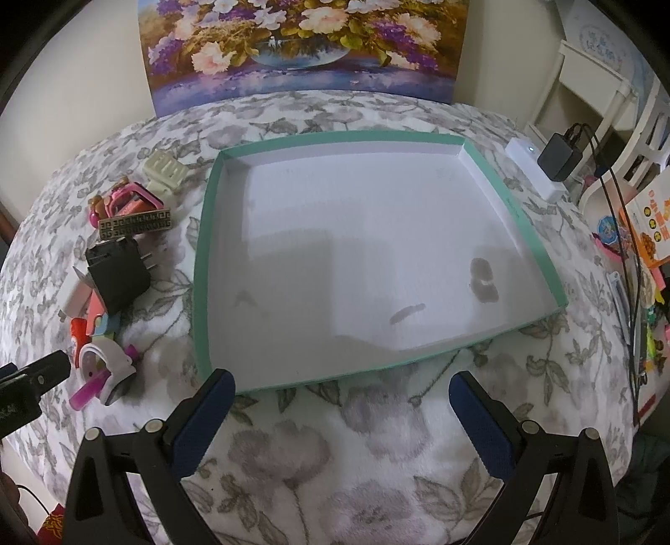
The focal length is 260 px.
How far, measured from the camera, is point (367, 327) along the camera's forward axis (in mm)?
177

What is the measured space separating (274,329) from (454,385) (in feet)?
0.400

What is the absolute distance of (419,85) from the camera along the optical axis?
329 millimetres

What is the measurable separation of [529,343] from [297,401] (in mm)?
194

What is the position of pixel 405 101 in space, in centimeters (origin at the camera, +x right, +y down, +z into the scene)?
(11.3, -33.2, 33.8)

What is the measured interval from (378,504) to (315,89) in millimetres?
547

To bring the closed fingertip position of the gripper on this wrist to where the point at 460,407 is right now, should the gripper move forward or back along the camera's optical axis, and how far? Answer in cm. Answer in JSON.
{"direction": "back", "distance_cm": 3.6}

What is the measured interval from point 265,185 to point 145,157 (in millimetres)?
254

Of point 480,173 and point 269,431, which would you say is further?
point 480,173

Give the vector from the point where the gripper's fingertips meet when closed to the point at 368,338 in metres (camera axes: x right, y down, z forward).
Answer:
(0.019, -0.007, 0.044)

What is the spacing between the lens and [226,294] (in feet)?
0.599

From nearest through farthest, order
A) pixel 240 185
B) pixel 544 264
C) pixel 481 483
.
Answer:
pixel 481 483 → pixel 544 264 → pixel 240 185

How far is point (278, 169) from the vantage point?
0.239 meters

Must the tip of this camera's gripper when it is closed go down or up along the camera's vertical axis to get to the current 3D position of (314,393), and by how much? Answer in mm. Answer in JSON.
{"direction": "down", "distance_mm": 27}

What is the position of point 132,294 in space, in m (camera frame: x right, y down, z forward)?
(-0.168, -0.001, 0.159)

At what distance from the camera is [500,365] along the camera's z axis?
16.9 centimetres

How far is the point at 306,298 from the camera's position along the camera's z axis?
184 mm

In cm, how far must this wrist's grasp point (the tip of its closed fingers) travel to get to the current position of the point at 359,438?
5.9

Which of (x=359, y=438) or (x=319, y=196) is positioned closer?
(x=359, y=438)

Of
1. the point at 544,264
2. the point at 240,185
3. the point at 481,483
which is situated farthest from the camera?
the point at 240,185

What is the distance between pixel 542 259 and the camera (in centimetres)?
18.7

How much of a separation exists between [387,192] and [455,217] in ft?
0.232

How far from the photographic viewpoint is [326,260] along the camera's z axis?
0.197 meters

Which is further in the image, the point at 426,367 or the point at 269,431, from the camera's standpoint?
the point at 426,367

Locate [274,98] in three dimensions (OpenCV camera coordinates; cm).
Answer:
(-10.8, -32.8, 32.7)

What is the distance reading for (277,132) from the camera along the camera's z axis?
27.4cm

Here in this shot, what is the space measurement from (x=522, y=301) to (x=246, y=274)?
0.238 m
